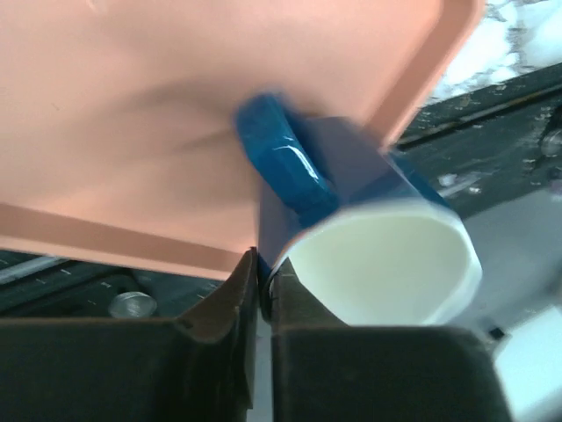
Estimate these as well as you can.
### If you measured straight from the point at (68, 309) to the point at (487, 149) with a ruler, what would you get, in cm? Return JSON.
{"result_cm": 38.2}

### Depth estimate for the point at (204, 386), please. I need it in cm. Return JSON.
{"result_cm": 5.5}

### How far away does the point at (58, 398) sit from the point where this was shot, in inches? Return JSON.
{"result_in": 1.2}

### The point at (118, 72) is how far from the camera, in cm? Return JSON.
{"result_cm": 15.4}

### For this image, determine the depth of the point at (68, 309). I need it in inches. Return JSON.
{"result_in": 9.4}

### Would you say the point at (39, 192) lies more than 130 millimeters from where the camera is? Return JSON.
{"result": true}

